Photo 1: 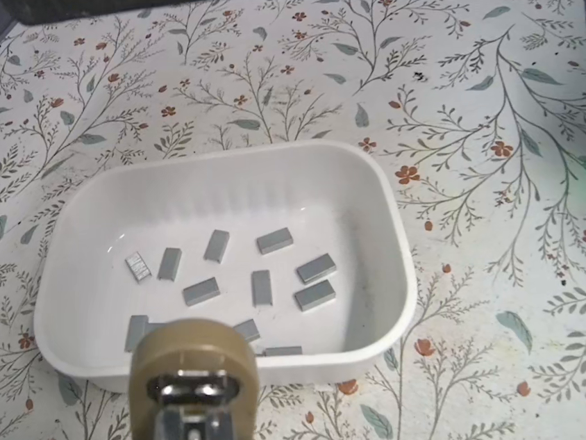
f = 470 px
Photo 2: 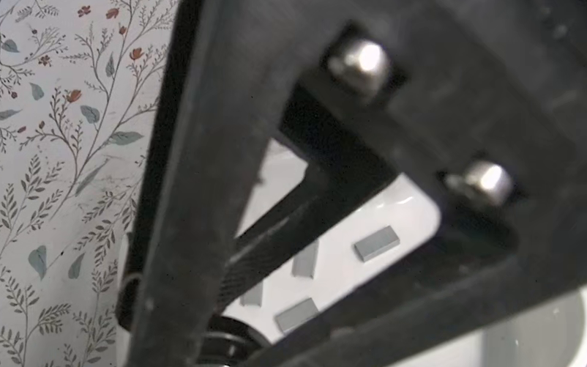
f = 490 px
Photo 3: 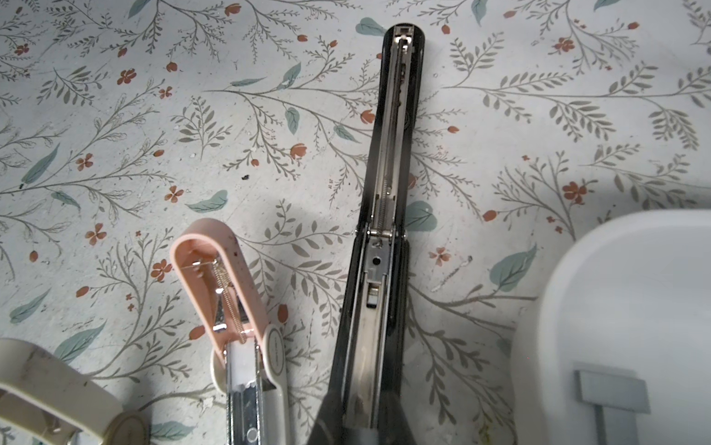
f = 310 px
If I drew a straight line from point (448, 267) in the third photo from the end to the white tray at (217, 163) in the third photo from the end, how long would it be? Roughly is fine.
approx. 18cm

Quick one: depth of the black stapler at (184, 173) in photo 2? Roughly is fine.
approx. 6cm

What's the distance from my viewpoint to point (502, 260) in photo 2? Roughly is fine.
approx. 7cm

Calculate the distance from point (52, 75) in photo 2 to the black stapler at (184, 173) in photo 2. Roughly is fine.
approx. 52cm

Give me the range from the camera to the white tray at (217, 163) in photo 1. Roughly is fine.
approx. 36cm

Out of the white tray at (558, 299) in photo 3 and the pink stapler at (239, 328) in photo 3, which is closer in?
the white tray

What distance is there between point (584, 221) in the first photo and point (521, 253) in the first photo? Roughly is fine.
approx. 5cm

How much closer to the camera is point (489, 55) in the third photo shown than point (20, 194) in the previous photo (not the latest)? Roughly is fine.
20cm

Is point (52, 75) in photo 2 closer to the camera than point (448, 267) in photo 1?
no

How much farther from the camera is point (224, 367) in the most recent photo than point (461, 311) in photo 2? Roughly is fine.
8cm

